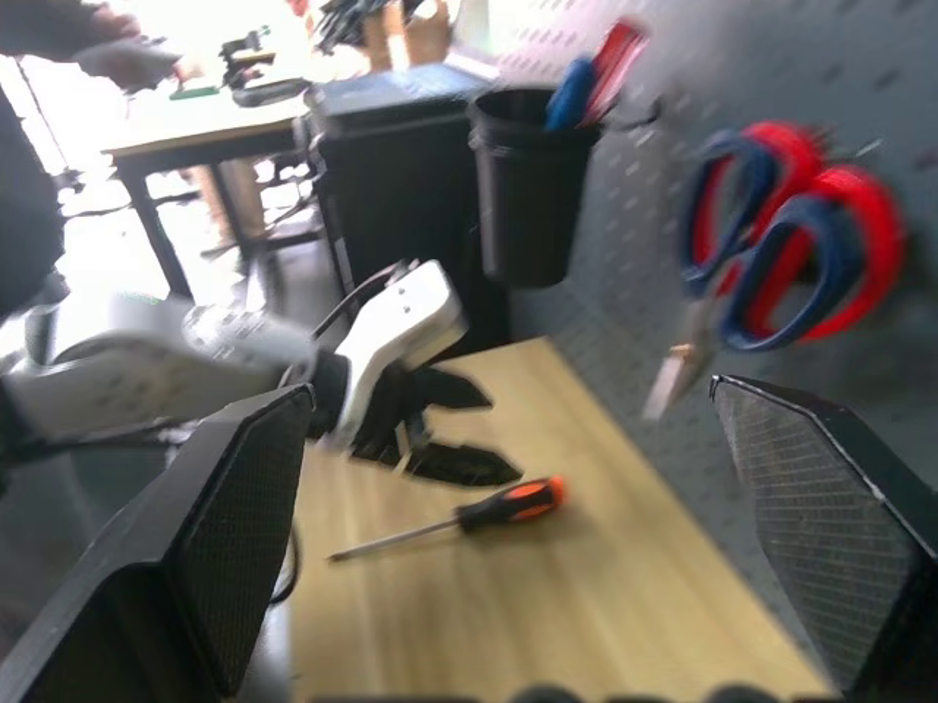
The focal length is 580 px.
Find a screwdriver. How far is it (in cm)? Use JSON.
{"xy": [532, 498], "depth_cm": 42.2}
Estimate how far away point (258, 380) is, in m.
0.30
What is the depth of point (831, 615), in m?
0.07
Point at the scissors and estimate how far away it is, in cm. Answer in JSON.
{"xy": [802, 211], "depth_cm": 22.1}
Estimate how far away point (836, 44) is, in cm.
22.9
